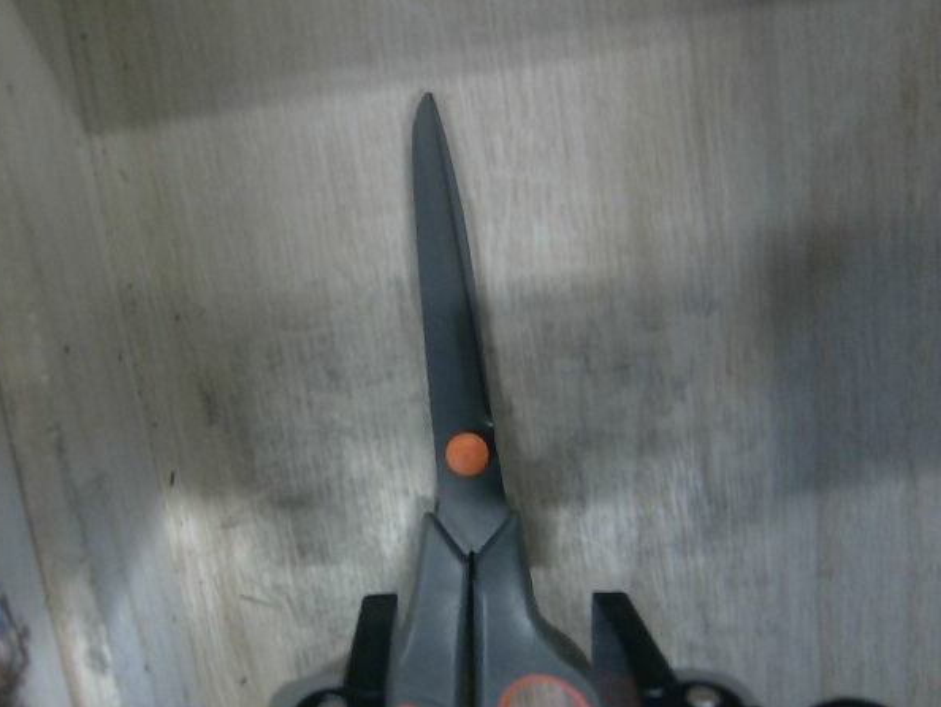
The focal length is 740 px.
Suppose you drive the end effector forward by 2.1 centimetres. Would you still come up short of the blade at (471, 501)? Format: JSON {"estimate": false}
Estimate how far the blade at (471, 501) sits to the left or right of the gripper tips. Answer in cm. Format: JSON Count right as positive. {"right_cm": -0.4}
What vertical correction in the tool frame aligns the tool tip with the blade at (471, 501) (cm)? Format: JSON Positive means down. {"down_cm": -2.7}
